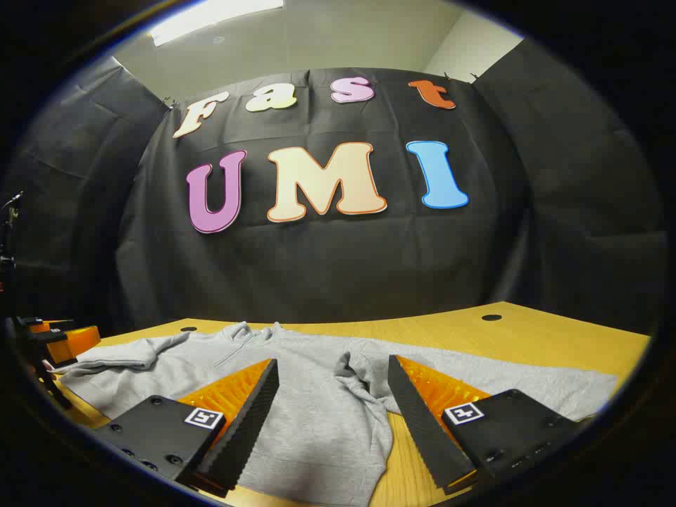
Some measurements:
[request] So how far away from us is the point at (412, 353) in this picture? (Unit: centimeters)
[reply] 34.7
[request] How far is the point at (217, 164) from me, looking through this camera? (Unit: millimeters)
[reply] 728
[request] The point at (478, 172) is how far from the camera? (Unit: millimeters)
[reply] 684
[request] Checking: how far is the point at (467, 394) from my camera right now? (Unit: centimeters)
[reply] 7.6
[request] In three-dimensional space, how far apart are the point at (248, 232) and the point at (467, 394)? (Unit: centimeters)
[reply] 74.2
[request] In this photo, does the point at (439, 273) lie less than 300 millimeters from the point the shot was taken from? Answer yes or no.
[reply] No.
